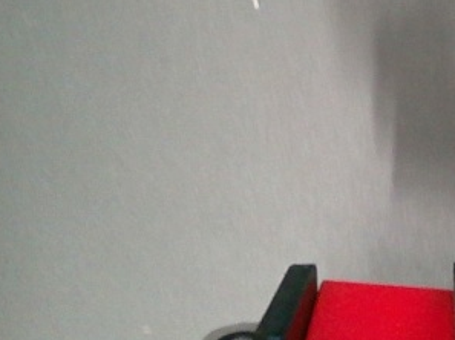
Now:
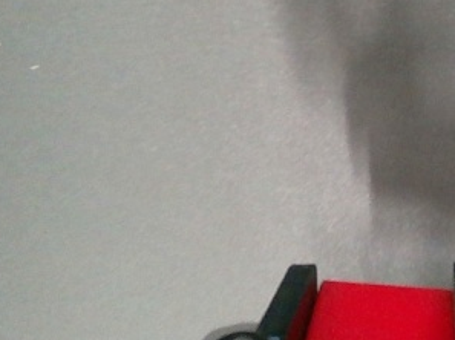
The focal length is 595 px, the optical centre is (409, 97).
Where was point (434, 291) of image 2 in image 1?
on the gripper
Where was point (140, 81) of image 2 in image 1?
out of view
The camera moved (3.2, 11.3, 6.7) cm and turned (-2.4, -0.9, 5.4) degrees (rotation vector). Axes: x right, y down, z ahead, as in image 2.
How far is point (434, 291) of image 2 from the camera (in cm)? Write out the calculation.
In image 1: it moves with the camera, so can't triangulate
Estimated depth ≈ 14.4 cm
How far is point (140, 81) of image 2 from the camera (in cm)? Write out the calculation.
In image 1: out of view, so can't triangulate
Estimated depth ≈ 17.9 cm
